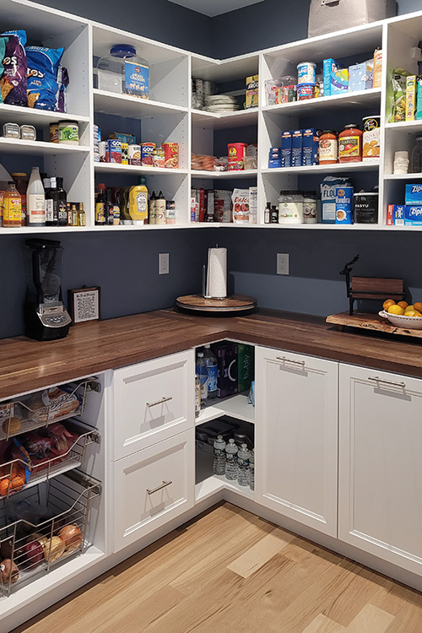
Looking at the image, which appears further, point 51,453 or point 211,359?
point 211,359

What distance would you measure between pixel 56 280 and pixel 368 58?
174cm

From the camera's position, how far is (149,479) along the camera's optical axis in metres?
2.38

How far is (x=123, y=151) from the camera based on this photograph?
102 inches

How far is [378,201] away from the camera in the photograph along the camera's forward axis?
237 cm

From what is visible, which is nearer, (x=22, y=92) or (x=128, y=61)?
(x=22, y=92)

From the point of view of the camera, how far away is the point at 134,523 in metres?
2.34

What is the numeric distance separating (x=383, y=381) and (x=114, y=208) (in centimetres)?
136

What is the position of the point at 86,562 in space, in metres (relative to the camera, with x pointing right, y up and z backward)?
(-0.47, -0.94, -2.19)

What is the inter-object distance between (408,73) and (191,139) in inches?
42.2

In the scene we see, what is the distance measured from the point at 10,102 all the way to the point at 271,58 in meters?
1.28

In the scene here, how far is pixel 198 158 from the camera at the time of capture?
9.70 ft

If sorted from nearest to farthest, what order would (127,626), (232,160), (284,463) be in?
(127,626) < (284,463) < (232,160)

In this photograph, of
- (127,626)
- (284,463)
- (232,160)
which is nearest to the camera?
(127,626)

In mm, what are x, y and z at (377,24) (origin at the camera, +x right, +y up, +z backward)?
(663, 1160, -2287)

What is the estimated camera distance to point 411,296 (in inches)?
103

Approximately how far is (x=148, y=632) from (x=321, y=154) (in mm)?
2049

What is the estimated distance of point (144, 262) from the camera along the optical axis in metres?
3.04

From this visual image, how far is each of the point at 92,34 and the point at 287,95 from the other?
0.92m

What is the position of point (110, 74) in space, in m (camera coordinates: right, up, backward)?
(-0.44, 1.07, -2.54)

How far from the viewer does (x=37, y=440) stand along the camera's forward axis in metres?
2.15

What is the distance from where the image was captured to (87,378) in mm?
2184

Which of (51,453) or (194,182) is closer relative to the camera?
(51,453)
